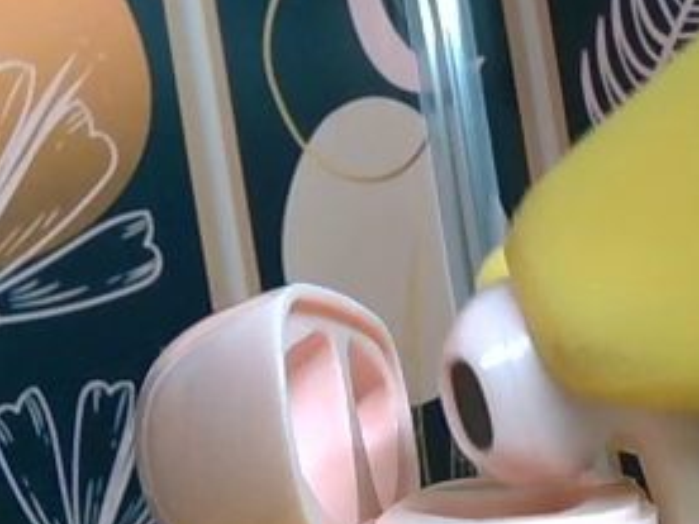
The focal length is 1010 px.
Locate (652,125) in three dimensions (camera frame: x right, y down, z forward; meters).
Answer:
(0.020, -0.009, 0.065)

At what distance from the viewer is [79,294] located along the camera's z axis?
0.614 m

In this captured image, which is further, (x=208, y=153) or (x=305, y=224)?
(x=305, y=224)

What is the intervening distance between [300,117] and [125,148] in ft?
0.509

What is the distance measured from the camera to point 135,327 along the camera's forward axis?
63.9cm

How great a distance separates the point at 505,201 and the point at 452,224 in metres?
0.050

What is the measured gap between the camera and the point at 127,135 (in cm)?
65.2

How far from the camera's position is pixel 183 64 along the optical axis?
690mm

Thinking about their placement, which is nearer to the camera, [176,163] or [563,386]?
[563,386]

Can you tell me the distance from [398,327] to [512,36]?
26.3 cm

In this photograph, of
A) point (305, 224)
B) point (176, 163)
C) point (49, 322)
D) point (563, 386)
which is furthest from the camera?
point (305, 224)

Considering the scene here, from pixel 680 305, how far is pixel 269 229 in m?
0.670

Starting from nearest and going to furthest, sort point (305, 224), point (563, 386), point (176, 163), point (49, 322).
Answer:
point (563, 386) < point (49, 322) < point (176, 163) < point (305, 224)

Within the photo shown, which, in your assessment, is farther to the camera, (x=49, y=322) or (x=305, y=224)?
(x=305, y=224)

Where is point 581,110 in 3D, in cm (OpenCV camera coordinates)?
(18.8, -12.4, 80.0)

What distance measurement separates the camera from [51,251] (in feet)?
1.988

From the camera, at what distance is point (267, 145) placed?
0.735 m

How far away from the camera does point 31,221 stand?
600 mm

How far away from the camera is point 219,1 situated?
28.30 inches

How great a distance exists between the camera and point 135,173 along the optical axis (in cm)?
65.2

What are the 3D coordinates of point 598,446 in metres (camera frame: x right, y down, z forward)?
(0.018, 0.013, 0.071)

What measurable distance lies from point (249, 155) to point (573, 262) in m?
0.666

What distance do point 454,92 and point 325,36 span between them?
13.1cm
